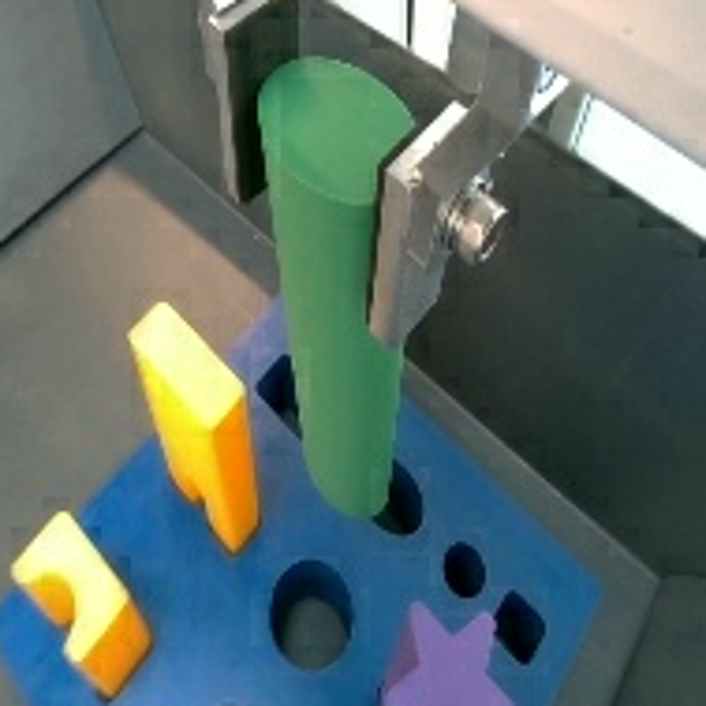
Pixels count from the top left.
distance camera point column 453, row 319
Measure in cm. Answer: Maybe 39.1 cm.
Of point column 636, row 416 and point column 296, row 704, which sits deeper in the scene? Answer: Probably point column 636, row 416.
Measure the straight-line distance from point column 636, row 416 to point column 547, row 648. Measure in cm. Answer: approx 11.2 cm
